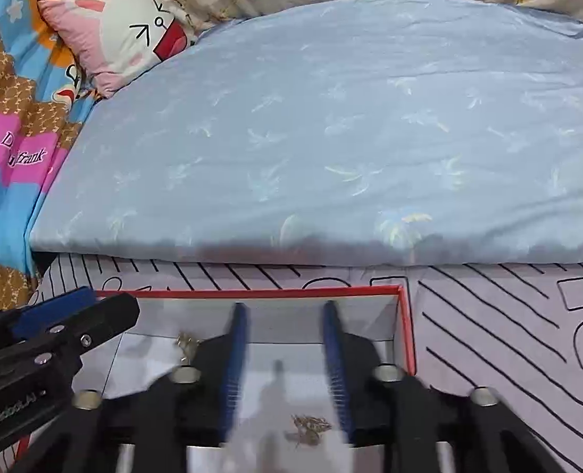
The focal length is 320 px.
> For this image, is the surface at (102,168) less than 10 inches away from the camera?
No.
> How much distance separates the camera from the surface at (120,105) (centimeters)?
56.8 centimeters.
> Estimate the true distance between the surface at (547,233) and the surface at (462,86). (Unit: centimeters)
25.1 centimeters.
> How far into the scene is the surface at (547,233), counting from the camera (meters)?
0.190 meters.
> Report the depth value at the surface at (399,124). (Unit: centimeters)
31.1 centimeters.
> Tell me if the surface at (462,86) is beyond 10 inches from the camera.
Yes.
